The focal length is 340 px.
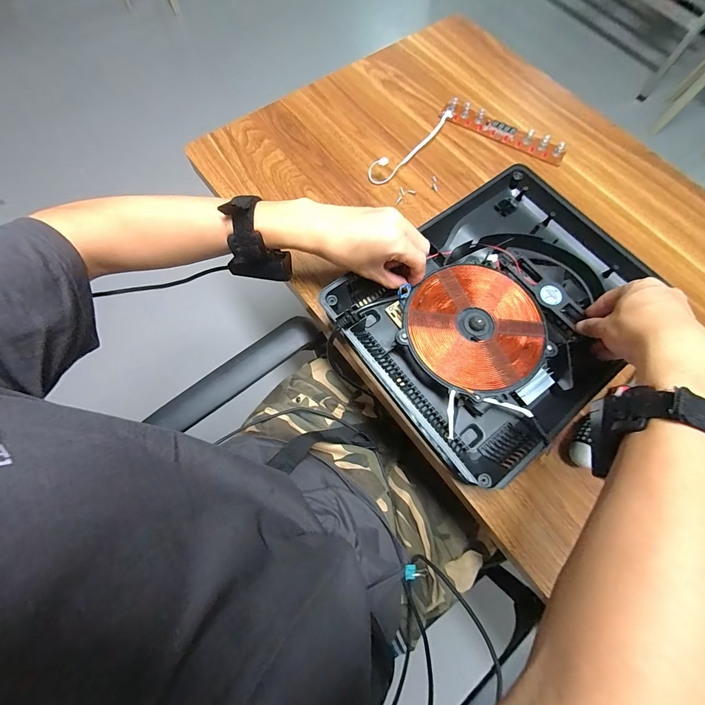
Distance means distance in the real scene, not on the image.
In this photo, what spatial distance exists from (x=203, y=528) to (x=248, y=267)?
0.883ft

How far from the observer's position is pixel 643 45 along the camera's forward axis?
1722 millimetres

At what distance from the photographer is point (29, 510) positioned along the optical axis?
19.4 cm

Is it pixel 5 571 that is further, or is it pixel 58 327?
pixel 58 327

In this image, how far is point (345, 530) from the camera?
1.376ft

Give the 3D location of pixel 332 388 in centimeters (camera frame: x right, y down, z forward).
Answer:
(-3.3, 5.9, 56.3)

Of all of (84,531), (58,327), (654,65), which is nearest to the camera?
(84,531)

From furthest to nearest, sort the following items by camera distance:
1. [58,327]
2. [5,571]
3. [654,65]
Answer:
[654,65]
[58,327]
[5,571]

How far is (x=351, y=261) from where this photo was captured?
351 millimetres

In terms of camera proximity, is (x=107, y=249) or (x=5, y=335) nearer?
(x=5, y=335)

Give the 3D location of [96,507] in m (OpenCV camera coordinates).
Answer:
(-0.168, 0.102, 0.222)

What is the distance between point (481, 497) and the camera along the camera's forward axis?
1.212 feet

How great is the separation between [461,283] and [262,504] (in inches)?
13.12

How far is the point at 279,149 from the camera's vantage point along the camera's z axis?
0.530 m

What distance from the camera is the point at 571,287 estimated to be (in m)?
0.435

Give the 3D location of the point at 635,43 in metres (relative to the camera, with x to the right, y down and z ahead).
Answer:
(1.462, -1.597, 1.745)

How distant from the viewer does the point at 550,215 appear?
444 mm

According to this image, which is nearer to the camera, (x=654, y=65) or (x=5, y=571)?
(x=5, y=571)

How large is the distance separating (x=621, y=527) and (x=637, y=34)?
8.738 ft

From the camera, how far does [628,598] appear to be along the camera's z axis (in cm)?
17.4

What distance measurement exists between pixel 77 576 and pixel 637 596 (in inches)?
11.72

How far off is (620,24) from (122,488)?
2853mm

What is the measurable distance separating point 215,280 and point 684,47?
2384 mm
